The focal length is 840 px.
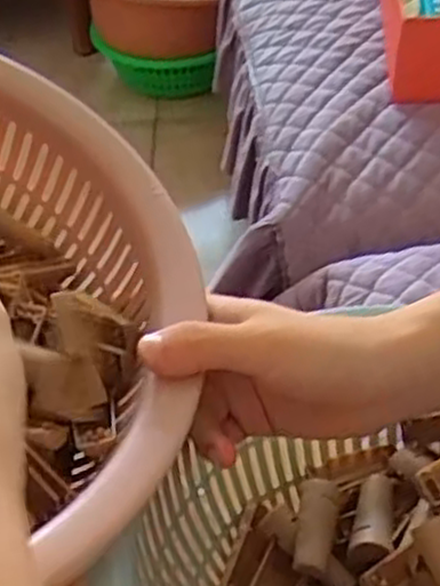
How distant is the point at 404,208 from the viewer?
31.05 inches

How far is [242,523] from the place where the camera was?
1.324 ft

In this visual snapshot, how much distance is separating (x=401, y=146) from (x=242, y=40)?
315mm

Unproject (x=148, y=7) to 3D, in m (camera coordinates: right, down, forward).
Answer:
(-0.131, -0.510, 1.495)

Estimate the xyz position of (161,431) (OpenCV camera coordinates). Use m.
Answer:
(-0.022, 0.051, 0.309)

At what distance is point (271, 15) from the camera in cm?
101.3

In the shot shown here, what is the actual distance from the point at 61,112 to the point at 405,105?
52.9 cm

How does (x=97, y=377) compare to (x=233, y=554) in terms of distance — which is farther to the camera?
(x=233, y=554)

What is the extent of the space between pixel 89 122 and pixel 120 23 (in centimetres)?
117.5

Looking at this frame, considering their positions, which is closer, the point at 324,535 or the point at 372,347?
the point at 372,347

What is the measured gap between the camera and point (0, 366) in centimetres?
17.9

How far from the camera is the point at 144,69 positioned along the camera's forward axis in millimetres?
1564

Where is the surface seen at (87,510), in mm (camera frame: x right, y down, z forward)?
(-45, 73, 280)

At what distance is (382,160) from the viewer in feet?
2.661

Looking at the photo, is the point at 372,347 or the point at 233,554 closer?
the point at 372,347

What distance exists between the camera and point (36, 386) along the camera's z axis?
31.5 cm

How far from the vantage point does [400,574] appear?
35.6 centimetres

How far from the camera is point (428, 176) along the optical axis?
79.8cm

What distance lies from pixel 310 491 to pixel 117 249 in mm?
147

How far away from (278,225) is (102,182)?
426mm

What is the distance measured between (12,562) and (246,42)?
94.0cm
